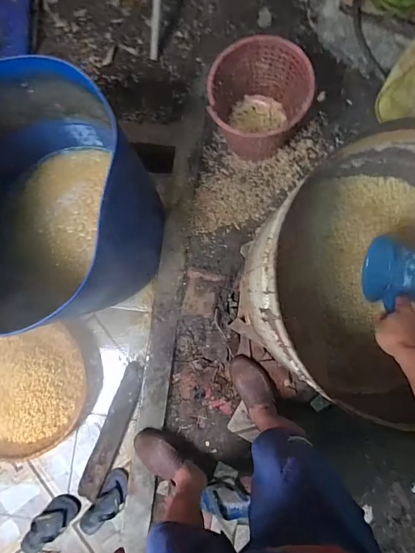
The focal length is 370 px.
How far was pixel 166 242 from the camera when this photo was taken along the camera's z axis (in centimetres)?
127.6

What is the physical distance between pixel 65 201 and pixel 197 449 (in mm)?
987

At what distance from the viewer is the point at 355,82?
125.5cm

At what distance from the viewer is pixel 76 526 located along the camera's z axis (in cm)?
132.6

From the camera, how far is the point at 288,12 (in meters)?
1.30

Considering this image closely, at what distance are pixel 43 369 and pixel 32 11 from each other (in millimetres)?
1244

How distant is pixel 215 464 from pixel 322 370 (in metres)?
0.57

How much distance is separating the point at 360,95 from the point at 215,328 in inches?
36.56

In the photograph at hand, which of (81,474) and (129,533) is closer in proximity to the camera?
(129,533)

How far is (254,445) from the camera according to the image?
883 mm

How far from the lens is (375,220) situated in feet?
3.23

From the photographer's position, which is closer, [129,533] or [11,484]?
[129,533]

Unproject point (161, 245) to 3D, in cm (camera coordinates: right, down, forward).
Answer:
(-15.9, -10.7, 127.9)

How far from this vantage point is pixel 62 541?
1.32m

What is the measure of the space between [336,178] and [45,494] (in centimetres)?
145.6

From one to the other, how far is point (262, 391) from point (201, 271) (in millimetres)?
444

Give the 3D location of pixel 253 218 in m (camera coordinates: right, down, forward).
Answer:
(0.155, -0.196, 1.252)

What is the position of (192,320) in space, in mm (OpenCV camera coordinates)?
(-50, 149, 1245)

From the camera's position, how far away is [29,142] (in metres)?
1.32

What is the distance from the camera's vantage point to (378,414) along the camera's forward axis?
36.99 inches
